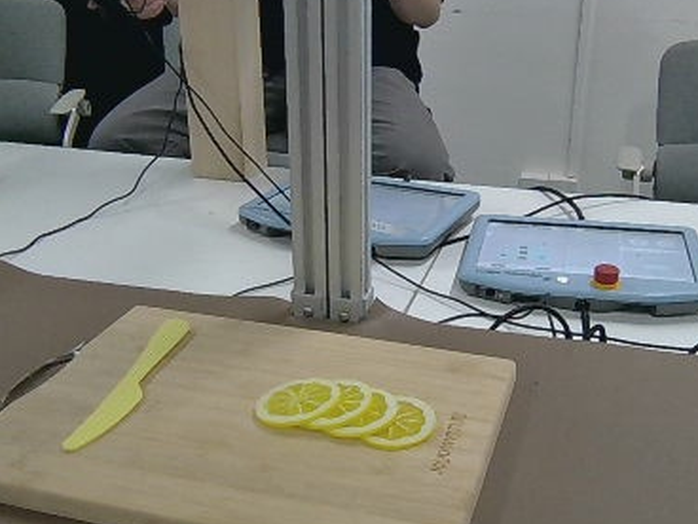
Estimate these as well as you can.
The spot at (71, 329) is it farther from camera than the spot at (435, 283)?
no

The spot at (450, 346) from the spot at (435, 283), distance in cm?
Somewhere around 36cm.

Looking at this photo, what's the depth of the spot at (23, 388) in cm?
68cm, roughly.

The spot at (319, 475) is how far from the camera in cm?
The spot at (319, 475) sits about 55cm away.

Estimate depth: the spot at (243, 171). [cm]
Estimated at 146cm.

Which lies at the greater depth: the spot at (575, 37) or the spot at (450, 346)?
The spot at (575, 37), it's more distant.

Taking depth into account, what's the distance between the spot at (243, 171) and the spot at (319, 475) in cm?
I'd say 96cm.

